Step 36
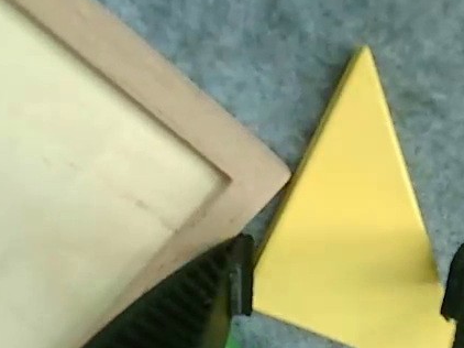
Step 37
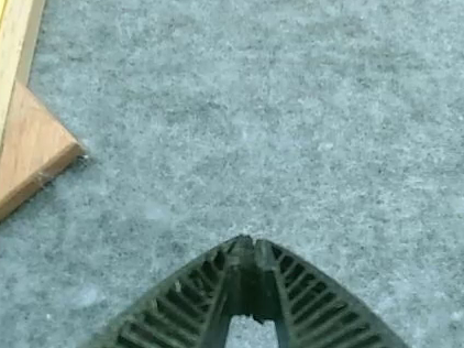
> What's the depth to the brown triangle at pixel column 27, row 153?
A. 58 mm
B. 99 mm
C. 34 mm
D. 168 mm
D
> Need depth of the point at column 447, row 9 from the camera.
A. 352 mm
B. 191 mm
B
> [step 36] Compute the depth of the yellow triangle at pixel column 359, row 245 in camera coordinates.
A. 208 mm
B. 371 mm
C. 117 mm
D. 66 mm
C
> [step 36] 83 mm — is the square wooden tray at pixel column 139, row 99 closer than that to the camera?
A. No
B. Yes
A
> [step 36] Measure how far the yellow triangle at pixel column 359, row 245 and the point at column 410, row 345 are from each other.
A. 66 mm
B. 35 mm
B
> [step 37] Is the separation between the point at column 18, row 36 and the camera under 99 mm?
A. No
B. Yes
A
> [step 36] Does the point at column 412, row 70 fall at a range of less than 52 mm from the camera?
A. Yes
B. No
B
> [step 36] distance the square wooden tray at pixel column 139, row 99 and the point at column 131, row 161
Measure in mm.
18 mm.
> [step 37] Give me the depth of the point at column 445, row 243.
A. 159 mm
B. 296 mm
A
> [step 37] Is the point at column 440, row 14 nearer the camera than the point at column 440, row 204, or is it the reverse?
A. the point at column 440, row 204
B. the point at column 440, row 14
A
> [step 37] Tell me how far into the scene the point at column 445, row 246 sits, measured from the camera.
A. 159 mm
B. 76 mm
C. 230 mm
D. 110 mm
A
